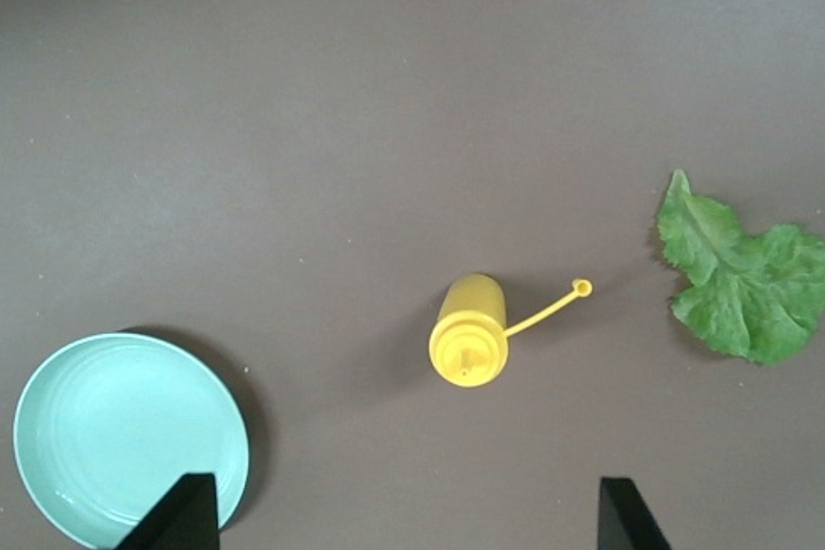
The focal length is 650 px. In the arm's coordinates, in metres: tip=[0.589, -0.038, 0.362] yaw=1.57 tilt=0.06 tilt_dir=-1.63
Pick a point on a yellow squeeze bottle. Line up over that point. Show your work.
Yellow squeeze bottle: at (470, 337)
Where the gripper would land: (459, 307)
Offset right in the image: about 0.008 m
Offset up in the image: about -0.012 m
Image right, in the arm's axes = (cos(yaw), sin(yaw)) = (cos(1.57), sin(1.57)) = (0.001, 1.000)
Image up, in the arm's axes = (-sin(yaw), cos(yaw)) = (-1.000, 0.001)
Move = offset right * image right + offset up * image up = 0.008 * (0.001, 1.000) + (-0.012) * (-1.000, 0.001) = (0.012, 0.008) m
Target = tip + move = (0.589, -0.038) + (0.012, 0.008) = (0.601, -0.030) m
Distance to move = sqrt(0.012^2 + 0.008^2) = 0.014 m
Lined up already (within 0.02 m)? 0.014 < 0.02, so yes
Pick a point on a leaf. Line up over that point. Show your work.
Leaf: at (757, 299)
Where the gripper would land: (459, 307)
Offset right in the image: about 0.229 m
Offset up in the image: about -0.015 m
Image right, in the arm's axes = (cos(yaw), sin(yaw)) = (cos(1.57), sin(1.57)) = (0.001, 1.000)
Image up, in the arm's axes = (-sin(yaw), cos(yaw)) = (-1.000, 0.001)
Move = offset right * image right + offset up * image up = 0.229 * (0.001, 1.000) + (-0.015) * (-1.000, 0.001) = (0.015, 0.229) m
Target = tip + move = (0.589, -0.038) + (0.015, 0.229) = (0.604, 0.191) m
Distance to move = sqrt(0.015^2 + 0.229^2) = 0.229 m
Lined up already (within 0.02 m)? 0.229 >= 0.02, so no
